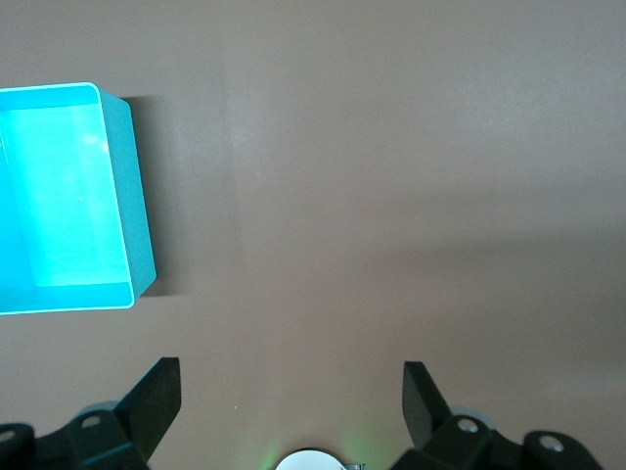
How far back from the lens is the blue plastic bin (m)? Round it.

Around 0.65 meters

